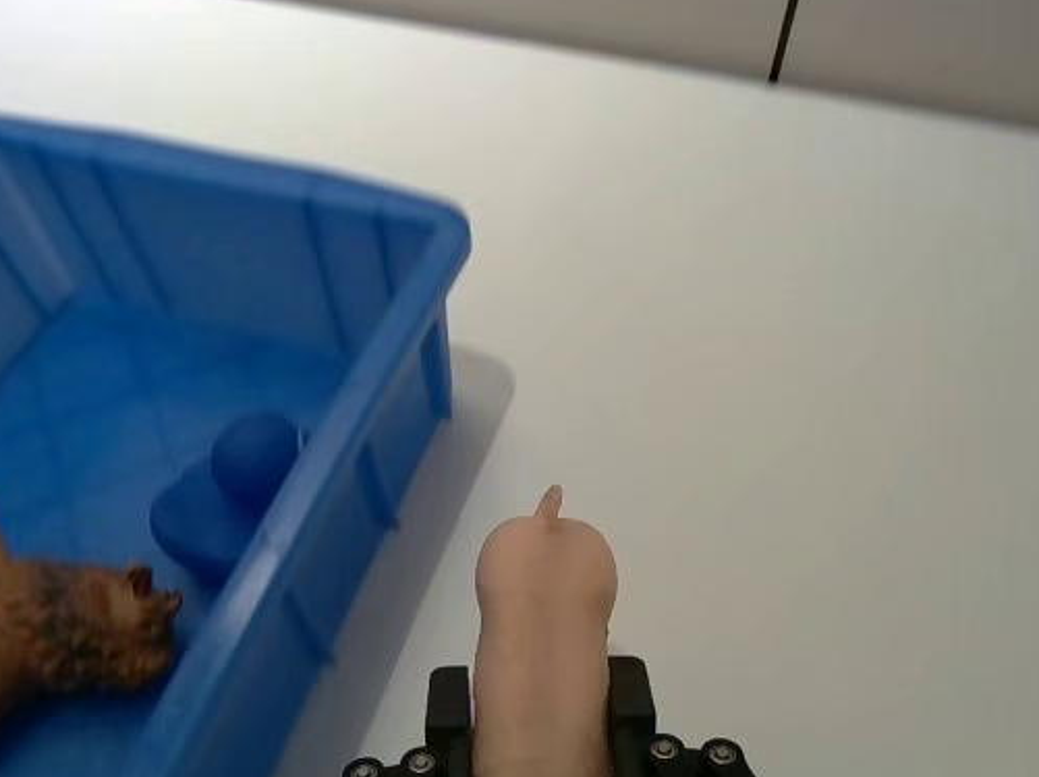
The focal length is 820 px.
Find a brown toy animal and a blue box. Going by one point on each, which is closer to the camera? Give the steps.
Brown toy animal: at (546, 572), depth: about 17.0 cm
Blue box: at (75, 299), depth: about 30.9 cm
Depths: 17.0 < 30.9
Closer to the camera: brown toy animal
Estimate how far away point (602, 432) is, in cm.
27.9
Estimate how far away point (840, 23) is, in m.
0.369
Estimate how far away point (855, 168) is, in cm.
35.7
